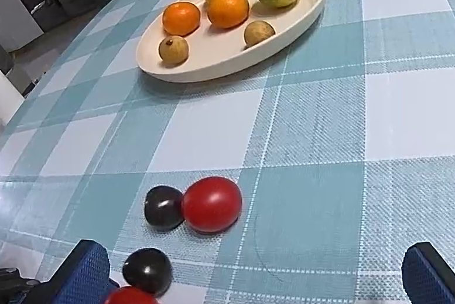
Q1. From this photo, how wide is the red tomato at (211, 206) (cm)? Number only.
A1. 3.1

